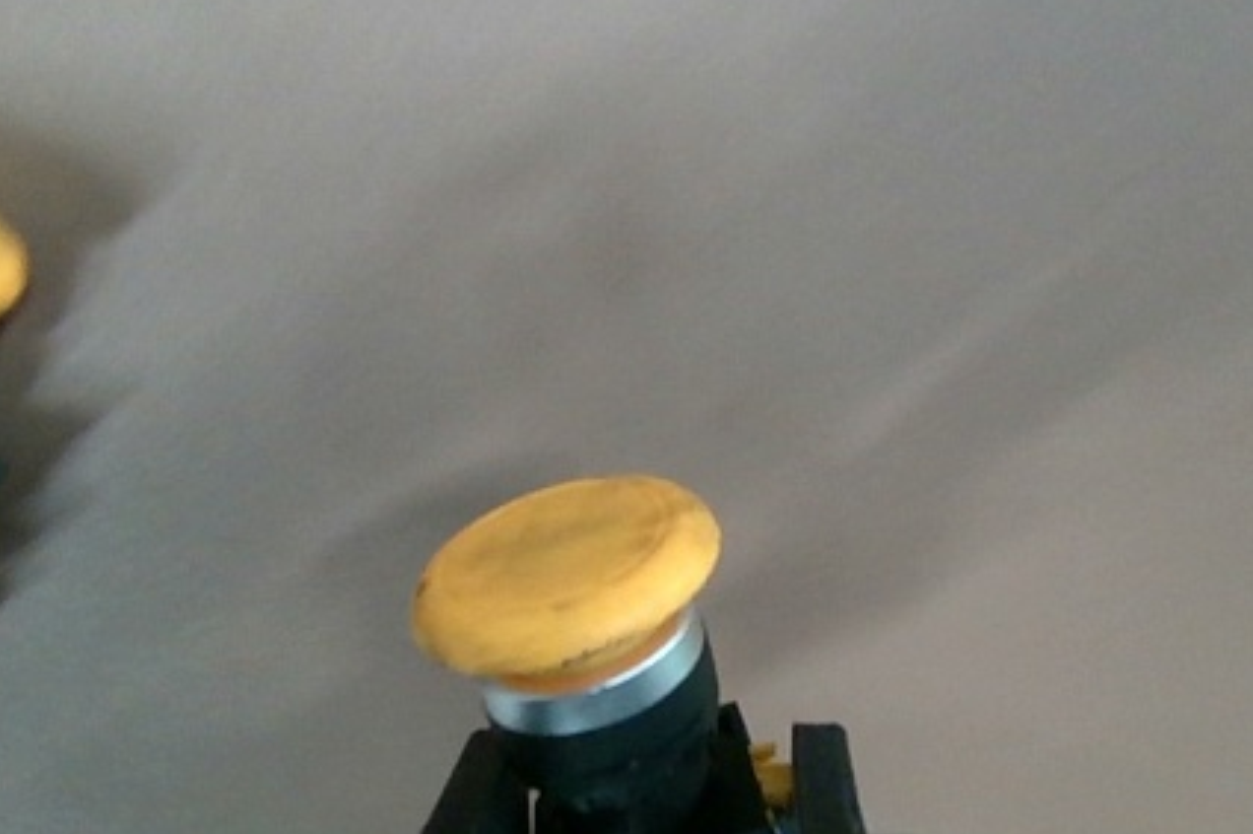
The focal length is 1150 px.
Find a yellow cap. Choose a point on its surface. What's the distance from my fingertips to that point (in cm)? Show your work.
Where the fingertips would meet: at (655, 785), depth ~ 16.4 cm
Yellow cap: at (568, 584), depth ~ 13.1 cm
Ahead = object depth - fingertip depth = 13.1 - 16.4 = -3.3 cm
Right of the fingertips ~ -0.8 cm
Down from the fingertips ~ -3.5 cm
Straight-line distance = sqrt(ahead**2 + right**2 + down**2) = sqrt((-3.3)**2 + (-0.8)**2 + (-3.5)**2) = 4.9 cm
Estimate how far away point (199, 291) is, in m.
0.182
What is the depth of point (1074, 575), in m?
0.235
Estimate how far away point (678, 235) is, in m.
0.194
